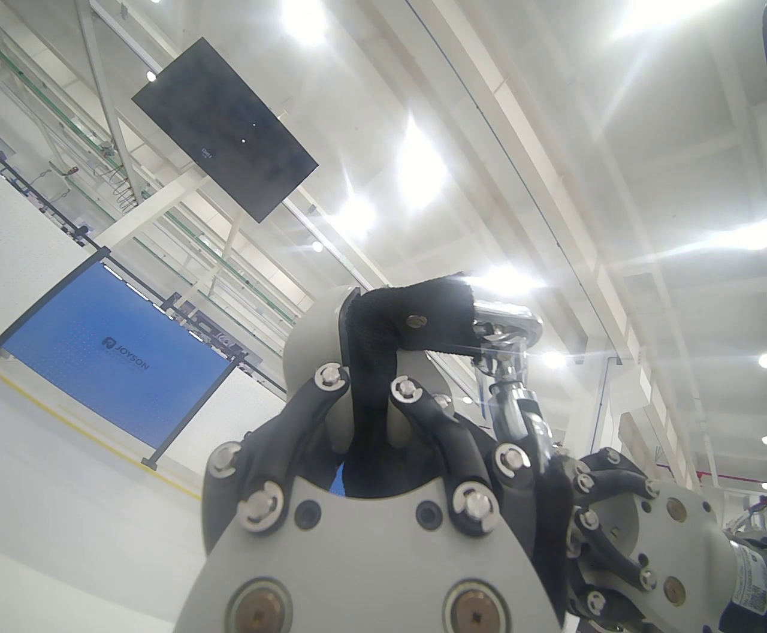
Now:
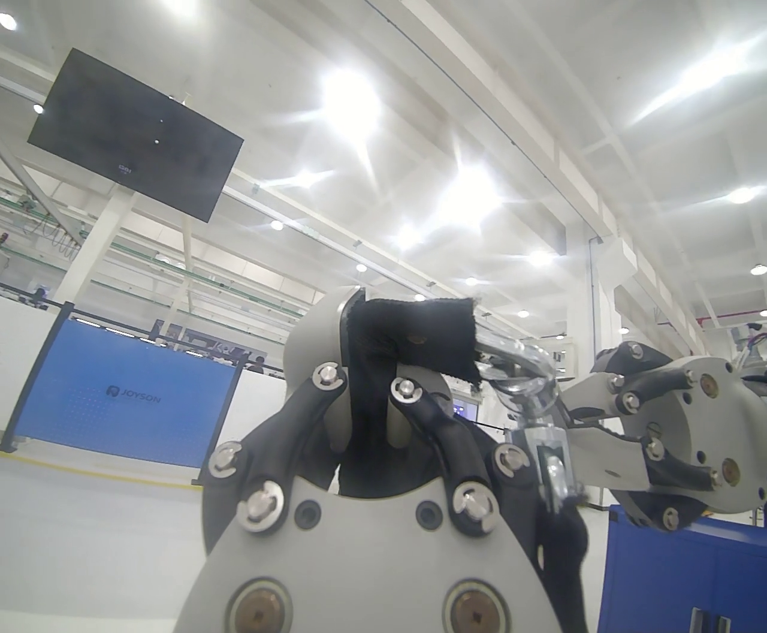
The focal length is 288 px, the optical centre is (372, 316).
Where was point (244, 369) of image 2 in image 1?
[237, 367]
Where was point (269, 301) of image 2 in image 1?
[284, 312]
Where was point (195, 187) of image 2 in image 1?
[260, 190]
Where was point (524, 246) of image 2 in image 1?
[543, 343]
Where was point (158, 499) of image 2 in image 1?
[103, 465]
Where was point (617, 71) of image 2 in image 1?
[674, 210]
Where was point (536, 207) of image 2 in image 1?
[564, 310]
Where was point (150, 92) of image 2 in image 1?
[254, 98]
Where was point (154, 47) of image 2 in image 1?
[270, 62]
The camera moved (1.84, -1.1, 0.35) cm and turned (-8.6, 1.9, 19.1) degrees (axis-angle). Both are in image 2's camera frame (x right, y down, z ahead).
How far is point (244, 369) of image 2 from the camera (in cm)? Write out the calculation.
Match in image 1: (237, 367)
Lens distortion: small
Without the rotation = (237, 367) rotated by (8.6, -1.9, -19.1) degrees = (246, 367)
Parallax in x = 246 - 244 = 2 px, too small to triangulate
Estimated depth: about 284.0 cm
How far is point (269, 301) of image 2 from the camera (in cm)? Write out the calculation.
Match in image 1: (284, 312)
Lens distortion: small
Without the rotation = (284, 312) rotated by (8.6, -1.9, -19.1) degrees = (269, 300)
Parallax in y = 300 - 301 = -1 px, too small to triangulate
Estimated depth: about 860.7 cm
